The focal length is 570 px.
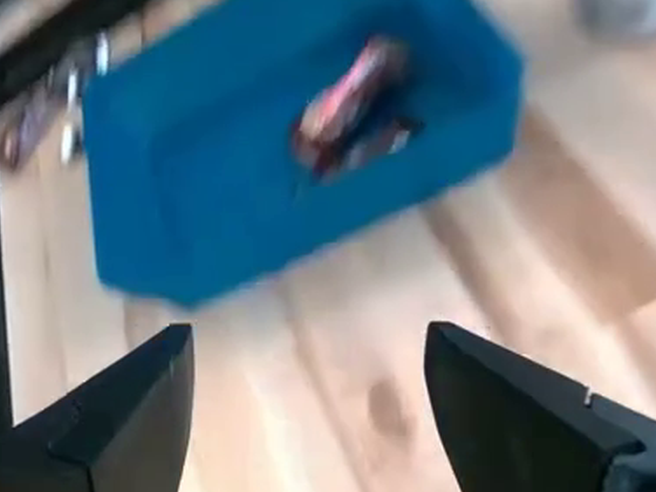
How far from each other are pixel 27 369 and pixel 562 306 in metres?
0.360

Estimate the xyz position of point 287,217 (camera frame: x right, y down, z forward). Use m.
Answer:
(-0.023, -0.015, 0.301)

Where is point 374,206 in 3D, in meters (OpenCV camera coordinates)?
(0.025, -0.022, 0.327)

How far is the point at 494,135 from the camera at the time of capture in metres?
0.306

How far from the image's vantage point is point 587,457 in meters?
0.064

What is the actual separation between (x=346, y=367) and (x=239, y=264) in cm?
8.5

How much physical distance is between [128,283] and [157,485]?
0.832 ft

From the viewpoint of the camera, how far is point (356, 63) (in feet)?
1.197

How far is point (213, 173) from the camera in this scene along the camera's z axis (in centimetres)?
41.2

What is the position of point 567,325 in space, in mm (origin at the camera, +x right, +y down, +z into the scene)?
(115, 39, 288)

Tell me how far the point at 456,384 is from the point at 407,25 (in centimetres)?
35.8

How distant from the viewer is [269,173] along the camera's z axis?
39.4 centimetres

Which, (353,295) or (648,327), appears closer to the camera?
(648,327)

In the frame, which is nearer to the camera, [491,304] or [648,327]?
[648,327]

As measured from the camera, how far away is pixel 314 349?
32.7 centimetres

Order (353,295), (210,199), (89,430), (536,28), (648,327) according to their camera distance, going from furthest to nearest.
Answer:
(210,199) > (536,28) > (353,295) > (648,327) > (89,430)

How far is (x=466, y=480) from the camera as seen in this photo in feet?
0.302

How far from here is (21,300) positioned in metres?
0.429

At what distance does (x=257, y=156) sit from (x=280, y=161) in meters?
0.020

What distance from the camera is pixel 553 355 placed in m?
0.284

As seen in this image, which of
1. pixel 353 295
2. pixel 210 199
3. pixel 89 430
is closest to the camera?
pixel 89 430

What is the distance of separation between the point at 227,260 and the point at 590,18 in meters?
0.249

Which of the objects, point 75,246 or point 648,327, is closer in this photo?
point 648,327
